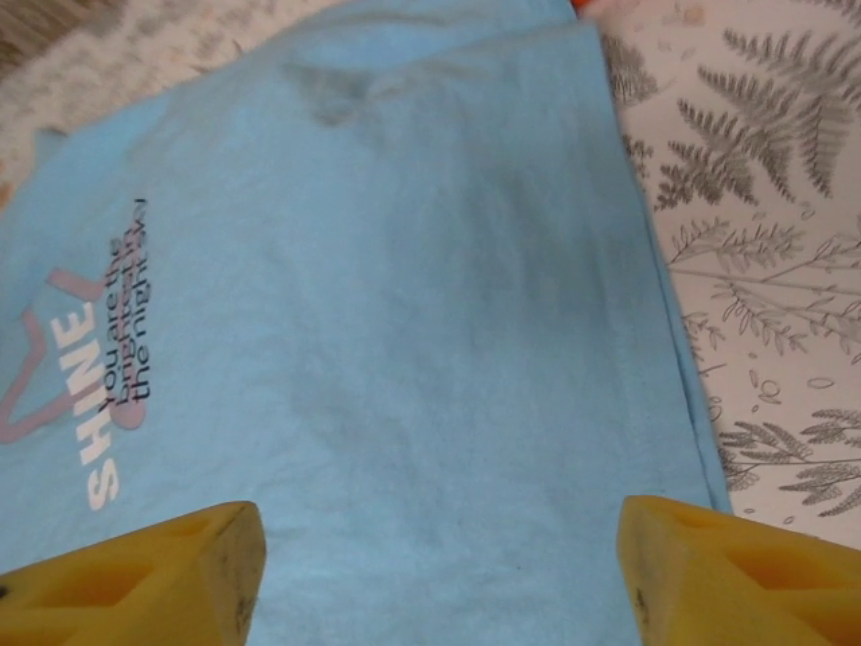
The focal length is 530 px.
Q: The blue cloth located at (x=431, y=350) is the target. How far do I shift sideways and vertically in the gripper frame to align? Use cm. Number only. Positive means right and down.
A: -0.2, 5.4
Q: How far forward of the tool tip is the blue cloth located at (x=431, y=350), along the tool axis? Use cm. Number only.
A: 16.6
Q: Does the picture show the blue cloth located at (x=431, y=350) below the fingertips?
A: no
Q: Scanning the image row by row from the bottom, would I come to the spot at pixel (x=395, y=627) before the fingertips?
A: yes
